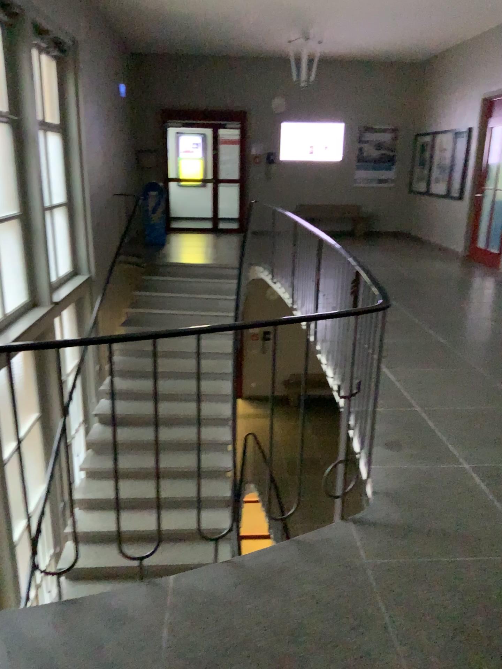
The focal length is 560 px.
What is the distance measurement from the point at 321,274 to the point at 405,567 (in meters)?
2.55

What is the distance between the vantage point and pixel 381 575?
79.4 inches

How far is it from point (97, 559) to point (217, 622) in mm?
472

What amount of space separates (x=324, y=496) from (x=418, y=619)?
0.67m

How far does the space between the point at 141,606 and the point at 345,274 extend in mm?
2810

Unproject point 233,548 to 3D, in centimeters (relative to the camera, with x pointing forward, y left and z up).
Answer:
(213, 7, -85)

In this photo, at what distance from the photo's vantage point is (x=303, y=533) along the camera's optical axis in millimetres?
2248

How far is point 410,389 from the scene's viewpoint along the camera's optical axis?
3707 millimetres

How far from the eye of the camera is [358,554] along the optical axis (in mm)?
2119

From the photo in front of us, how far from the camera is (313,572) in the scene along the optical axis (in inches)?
79.5

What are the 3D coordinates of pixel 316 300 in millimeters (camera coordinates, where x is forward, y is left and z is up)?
(4316, -515, 206)

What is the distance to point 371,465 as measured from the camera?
2.75 meters

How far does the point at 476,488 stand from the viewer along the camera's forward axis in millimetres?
2568

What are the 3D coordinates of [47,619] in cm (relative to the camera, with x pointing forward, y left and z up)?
(177, 65, -93)

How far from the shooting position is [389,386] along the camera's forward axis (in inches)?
147

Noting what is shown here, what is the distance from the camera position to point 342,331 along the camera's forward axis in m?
4.19
